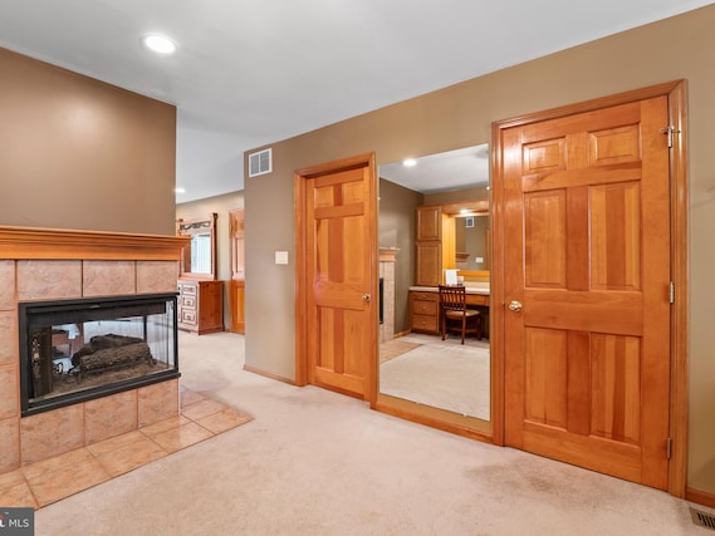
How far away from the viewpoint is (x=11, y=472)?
1976mm

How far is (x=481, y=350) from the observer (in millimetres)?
2728

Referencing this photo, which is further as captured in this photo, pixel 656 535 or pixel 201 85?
pixel 201 85

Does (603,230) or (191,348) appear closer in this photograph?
(603,230)

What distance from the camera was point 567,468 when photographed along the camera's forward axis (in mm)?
2133

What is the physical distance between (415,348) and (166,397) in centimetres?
210

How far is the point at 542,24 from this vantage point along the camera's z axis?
1.95 m

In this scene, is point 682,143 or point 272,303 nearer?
point 682,143

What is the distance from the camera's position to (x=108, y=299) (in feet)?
7.79

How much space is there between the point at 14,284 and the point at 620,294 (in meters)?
3.44

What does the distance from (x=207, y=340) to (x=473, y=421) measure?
4.41 metres

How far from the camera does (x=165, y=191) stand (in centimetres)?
290

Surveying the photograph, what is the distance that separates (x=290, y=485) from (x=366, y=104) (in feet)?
8.90

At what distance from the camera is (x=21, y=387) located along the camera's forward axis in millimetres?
2030

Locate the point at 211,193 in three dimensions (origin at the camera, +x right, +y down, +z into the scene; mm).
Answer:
(-2618, -1328, 6361)

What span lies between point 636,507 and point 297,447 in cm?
185

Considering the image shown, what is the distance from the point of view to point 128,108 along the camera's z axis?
2.68m

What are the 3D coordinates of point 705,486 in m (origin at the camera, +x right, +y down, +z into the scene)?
(1.74, 1.09, 1.83)

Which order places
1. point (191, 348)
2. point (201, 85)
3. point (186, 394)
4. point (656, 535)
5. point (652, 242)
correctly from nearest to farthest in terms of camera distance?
point (656, 535), point (652, 242), point (201, 85), point (186, 394), point (191, 348)

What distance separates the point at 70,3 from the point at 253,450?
8.71 feet

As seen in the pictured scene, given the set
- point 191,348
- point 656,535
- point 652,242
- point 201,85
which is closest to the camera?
point 656,535

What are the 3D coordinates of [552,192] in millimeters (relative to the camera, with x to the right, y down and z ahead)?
(1192, -462, 2226)

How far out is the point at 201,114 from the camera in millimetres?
3082
